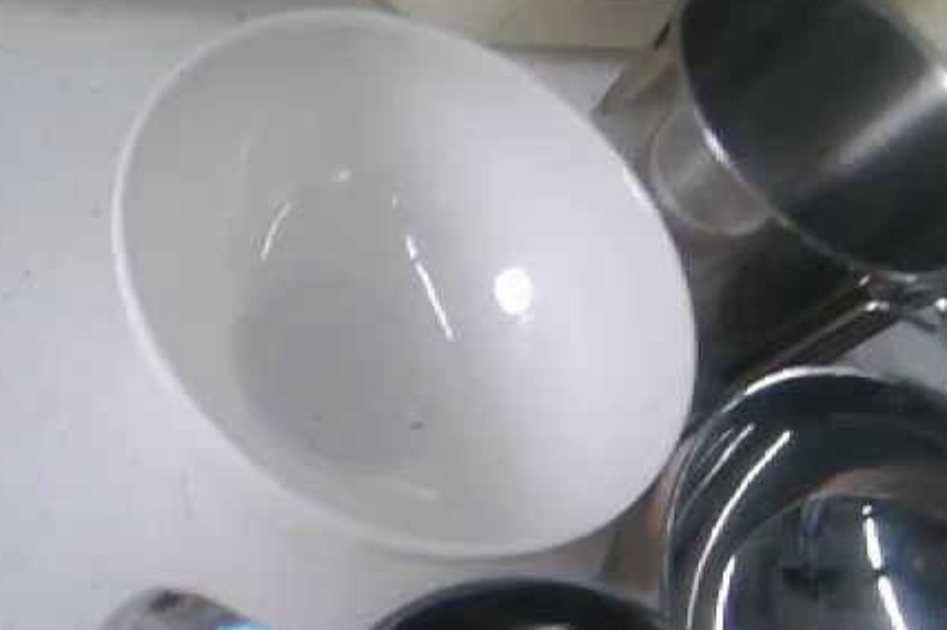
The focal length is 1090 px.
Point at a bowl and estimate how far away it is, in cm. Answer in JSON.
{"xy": [398, 273], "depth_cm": 26.3}
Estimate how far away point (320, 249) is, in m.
0.259
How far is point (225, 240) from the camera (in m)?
0.244
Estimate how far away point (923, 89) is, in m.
0.255
